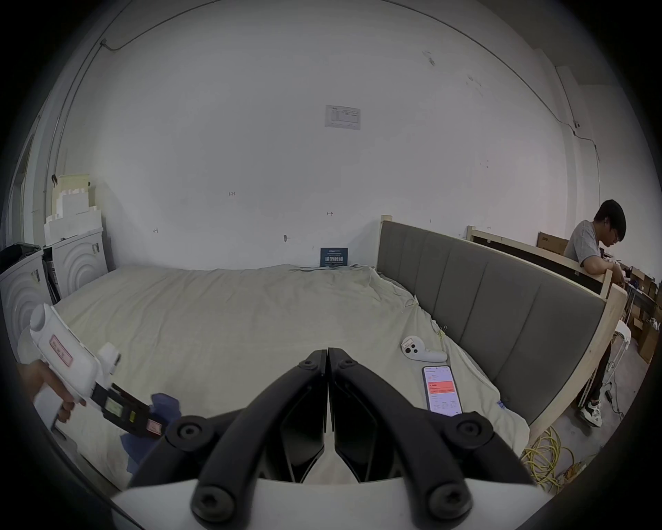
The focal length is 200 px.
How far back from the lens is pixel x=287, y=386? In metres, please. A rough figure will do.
Maybe 0.07 metres.

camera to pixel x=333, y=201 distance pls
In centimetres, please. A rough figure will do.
The camera is 116 centimetres from pixel x=333, y=201.

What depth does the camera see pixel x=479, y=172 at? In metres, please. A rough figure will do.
Pixel x=479, y=172 sits about 1.21 metres away.

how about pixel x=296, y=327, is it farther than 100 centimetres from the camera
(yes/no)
No.

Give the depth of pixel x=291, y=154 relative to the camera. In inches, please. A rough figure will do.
41 inches or so.

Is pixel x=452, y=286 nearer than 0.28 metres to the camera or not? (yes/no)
No.

